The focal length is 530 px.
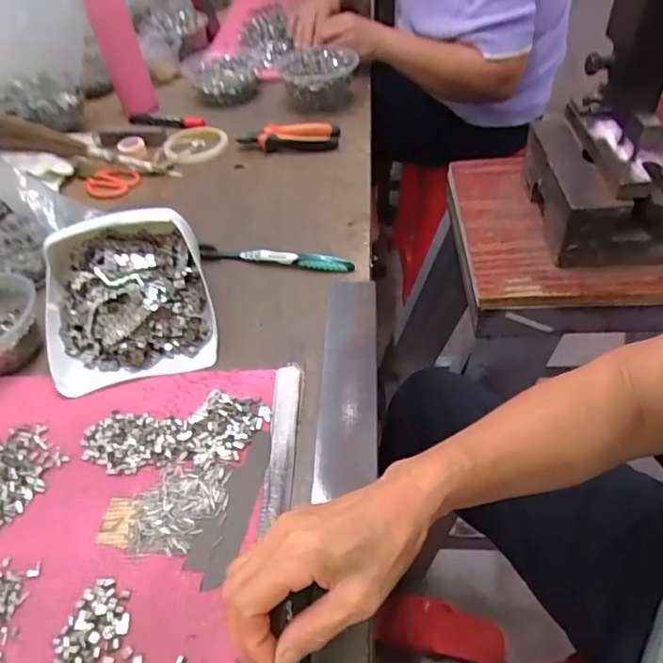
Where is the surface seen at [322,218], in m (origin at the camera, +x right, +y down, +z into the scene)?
(-0.011, -0.137, 0.649)

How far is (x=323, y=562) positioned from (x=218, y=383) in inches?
9.01

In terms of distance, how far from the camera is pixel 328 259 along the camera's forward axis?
0.578 metres

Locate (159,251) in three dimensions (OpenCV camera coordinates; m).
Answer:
(-0.178, -0.082, 0.549)

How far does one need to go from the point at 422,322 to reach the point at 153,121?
582 millimetres

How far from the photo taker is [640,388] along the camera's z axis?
0.360 m

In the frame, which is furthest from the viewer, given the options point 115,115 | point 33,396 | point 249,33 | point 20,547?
point 249,33

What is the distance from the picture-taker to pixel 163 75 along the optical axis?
1030 mm

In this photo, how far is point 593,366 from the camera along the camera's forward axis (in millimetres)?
403

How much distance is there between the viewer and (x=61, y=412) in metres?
0.467

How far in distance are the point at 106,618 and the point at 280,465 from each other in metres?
0.150

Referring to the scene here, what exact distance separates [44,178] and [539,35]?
2.872 ft

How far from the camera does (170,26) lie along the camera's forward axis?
1.051 meters

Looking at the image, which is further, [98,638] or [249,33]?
[249,33]

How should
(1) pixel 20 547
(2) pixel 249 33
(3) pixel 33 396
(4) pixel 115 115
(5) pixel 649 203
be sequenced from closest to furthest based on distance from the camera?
(1) pixel 20 547 → (3) pixel 33 396 → (5) pixel 649 203 → (4) pixel 115 115 → (2) pixel 249 33

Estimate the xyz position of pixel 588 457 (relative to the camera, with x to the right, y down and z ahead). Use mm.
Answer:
(178, 87, 367)

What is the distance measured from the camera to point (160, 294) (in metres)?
0.518

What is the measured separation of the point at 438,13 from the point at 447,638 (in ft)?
3.683

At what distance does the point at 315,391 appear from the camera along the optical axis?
47.2cm

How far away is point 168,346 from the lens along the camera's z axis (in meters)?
0.509

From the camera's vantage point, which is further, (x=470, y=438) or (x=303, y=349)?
(x=303, y=349)

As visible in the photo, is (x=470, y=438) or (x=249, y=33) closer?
(x=470, y=438)

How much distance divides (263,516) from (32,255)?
0.411 metres
